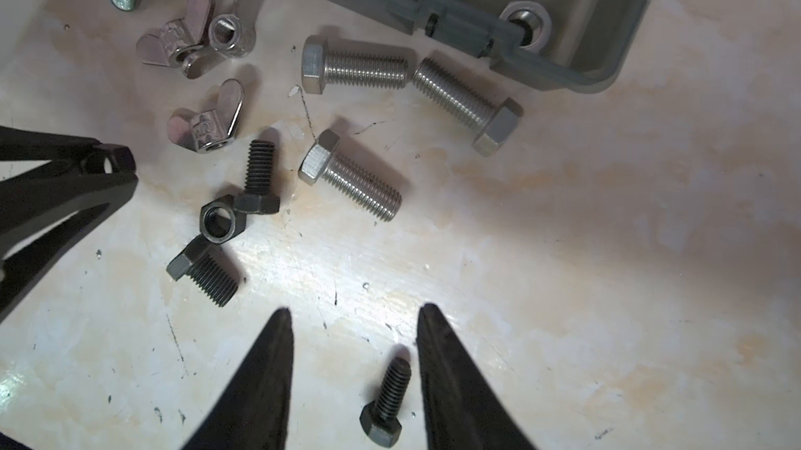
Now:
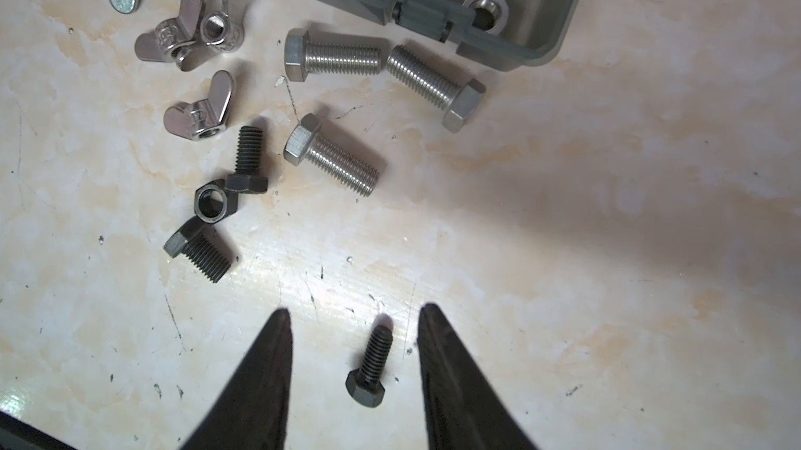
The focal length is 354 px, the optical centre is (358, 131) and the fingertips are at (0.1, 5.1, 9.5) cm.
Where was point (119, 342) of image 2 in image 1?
[117, 362]
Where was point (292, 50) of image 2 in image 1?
[311, 61]
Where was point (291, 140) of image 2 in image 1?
[308, 160]
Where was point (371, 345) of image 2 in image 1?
[387, 379]
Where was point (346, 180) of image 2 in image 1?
[366, 203]
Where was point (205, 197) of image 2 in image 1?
[212, 214]
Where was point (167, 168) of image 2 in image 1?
[170, 181]
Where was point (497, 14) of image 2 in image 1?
[536, 28]
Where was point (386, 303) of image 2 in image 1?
[404, 334]
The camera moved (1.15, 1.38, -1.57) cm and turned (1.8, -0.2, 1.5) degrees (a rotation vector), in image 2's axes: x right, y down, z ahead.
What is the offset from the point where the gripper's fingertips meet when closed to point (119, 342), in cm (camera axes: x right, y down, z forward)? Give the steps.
In image 1: (117, 362)
Lens distortion: small
Corrected for the turn = (117, 362) rotated by (-1.8, 0.2, -1.5) degrees = (120, 384)
Parallax in y = 384 - 342 = 42 px
Pixels from centre = 384 - 131 = 253 px
Depth = (focal length · move down - pixels from centre · move ahead) / parallax = (354 · 1.38 - 253 · (-1.57)) / 42 = (488.52 - (-397.21)) / 42 = 885.73 / 42 = 21.1 cm
Right of the camera ≈ -14.3 cm
Down from the camera ≈ 11.8 cm
Offset = (right, down, depth) - fingertips = (-14.3, 11.8, 21.1) - (0.1, 5.1, 9.5) = (-14.4, 6.7, 11.6) cm
Would closing now pinch that exact spot? no
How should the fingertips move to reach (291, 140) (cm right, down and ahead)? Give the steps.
In image 1: (308, 160)
Lens distortion: small
Corrected for the turn = (308, 160) rotated by (-1.8, 0.2, -1.5) degrees = (310, 172)
Parallax in y = 172 - 140 = 32 px
Pixels from centre = 172 - 131 = 41 px
Depth = (focal length · move down - pixels from centre · move ahead) / parallax = (354 · 1.38 - 41 · (-1.57)) / 32 = (488.52 - (-64.37)) / 32 = 552.89 / 32 = 17.3 cm
Right of the camera = (x - centre x) · depth / focal length = (291 - 358) · 17.3 / 354 = -3.3 cm
Down from the camera = (y - centre y) · depth / focal length = (140 - 131) · 17.3 / 354 = 0.4 cm
Offset = (right, down, depth) - fingertips = (-3.3, 0.4, 17.3) - (0.1, 5.1, 9.5) = (-3.4, -4.7, 7.8) cm
Would closing now pinch that exact spot? no
